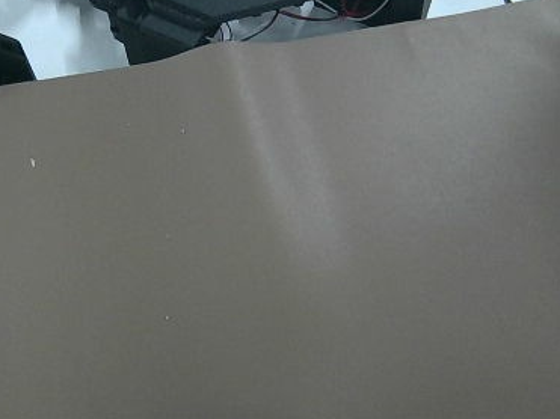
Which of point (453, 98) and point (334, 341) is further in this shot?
point (453, 98)

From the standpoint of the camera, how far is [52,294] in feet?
1.576

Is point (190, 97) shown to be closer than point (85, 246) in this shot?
No

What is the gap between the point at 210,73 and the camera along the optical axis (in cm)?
57.2

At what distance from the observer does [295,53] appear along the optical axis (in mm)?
584

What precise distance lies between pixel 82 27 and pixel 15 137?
33.9 centimetres

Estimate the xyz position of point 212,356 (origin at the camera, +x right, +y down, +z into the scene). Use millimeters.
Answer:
(-45, 97, 466)

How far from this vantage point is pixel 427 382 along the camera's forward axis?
465mm

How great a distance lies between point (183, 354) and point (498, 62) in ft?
1.137

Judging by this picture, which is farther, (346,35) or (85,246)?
(346,35)

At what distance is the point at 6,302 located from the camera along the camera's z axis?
476mm

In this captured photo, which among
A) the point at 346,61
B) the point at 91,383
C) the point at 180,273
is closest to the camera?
the point at 91,383

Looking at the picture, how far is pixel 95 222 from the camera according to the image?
507mm

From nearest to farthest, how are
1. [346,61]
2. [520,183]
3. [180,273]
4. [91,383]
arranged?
1. [91,383]
2. [180,273]
3. [520,183]
4. [346,61]

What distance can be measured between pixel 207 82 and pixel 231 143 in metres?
0.064

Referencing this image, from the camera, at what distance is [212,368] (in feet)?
1.518

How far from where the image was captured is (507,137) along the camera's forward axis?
0.552 m

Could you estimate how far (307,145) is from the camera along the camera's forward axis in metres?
0.543

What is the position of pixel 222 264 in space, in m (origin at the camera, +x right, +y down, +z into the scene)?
(-0.041, 0.039, 0.496)

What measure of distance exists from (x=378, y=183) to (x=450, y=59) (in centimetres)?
13.6

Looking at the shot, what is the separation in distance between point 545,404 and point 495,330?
53 mm

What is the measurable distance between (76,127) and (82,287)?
0.136 m

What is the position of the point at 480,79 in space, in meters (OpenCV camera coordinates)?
(0.162, -0.106, 0.577)
